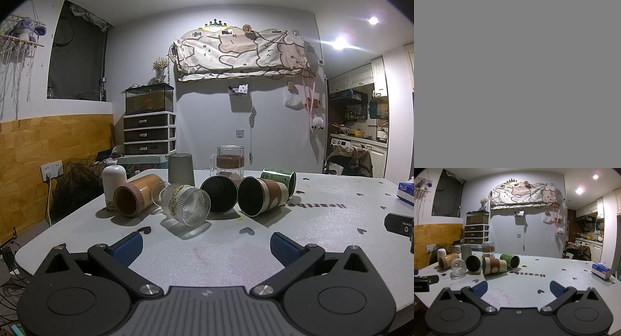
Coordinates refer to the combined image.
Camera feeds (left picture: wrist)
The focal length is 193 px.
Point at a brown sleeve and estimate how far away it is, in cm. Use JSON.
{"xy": [273, 193], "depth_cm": 38.2}
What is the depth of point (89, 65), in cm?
108.5
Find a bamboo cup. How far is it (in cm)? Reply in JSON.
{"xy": [137, 196], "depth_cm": 37.1}
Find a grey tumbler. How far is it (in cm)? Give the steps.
Pixel: (180, 168)
Edges: (167, 168), (193, 169)
Apparent size = sqrt((193 - 167)**2 + (169 - 168)**2) = 26 px
Actual size ~ 6.5 cm
Depth = focal length * actual size / apparent size = 193 * 6.5 / 26 = 48.2 cm
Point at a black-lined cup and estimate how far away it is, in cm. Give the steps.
Pixel: (219, 194)
Edges: (213, 176), (228, 211)
Apparent size = sqrt((228 - 213)**2 + (211 - 176)**2) = 38 px
Actual size ~ 8.2 cm
Depth = focal length * actual size / apparent size = 193 * 8.2 / 38 = 41.6 cm
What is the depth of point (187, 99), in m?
1.29
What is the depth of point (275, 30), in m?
0.99
